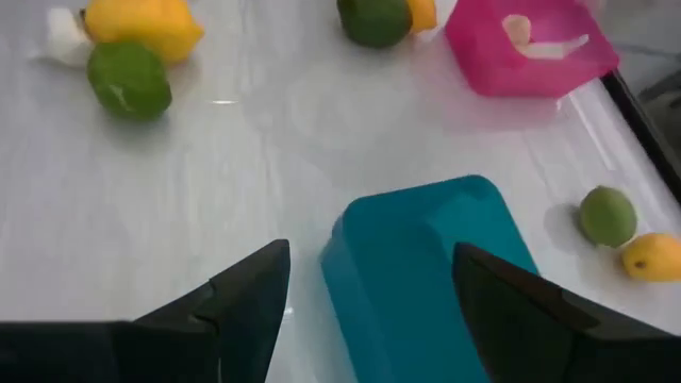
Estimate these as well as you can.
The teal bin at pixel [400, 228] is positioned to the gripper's right.
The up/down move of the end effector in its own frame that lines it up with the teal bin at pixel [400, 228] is 7 cm down.
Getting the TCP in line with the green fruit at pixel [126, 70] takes 14 cm left and 5 cm up.
